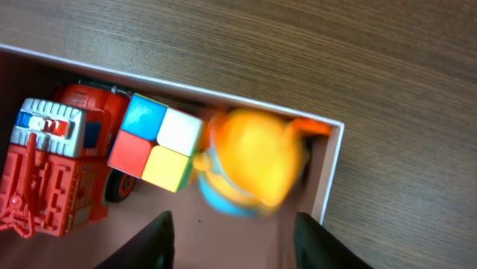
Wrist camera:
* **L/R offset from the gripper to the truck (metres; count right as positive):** -0.10
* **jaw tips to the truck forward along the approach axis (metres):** 0.04
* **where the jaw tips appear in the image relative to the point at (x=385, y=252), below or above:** above
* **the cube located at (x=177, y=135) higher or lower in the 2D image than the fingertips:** higher
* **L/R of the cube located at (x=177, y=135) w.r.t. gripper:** left
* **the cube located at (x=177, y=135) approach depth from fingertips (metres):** 0.07
